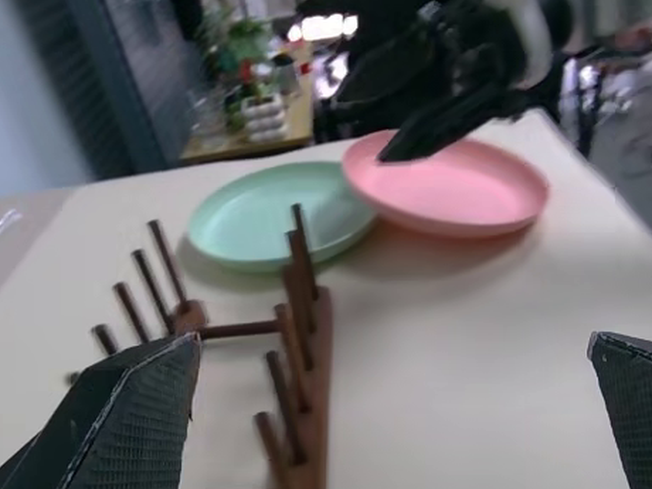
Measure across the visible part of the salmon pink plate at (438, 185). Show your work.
Real span ≈ 18.2 cm
Edges: (346, 175), (546, 197)
Apparent span = sqrt((546 - 346)^2 + (197 - 175)^2) = 201 px
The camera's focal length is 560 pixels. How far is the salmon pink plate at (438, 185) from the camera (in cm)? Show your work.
Depth = focal length * real span / apparent span = 560 * 18.2 / 201 = 50.7 cm
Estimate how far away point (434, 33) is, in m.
0.351
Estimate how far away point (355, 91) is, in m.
0.378
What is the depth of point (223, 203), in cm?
59.0
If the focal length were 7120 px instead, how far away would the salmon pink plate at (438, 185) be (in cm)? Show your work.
Depth = focal length * real span / apparent span = 7120 * 18.2 / 201 = 644.7 cm
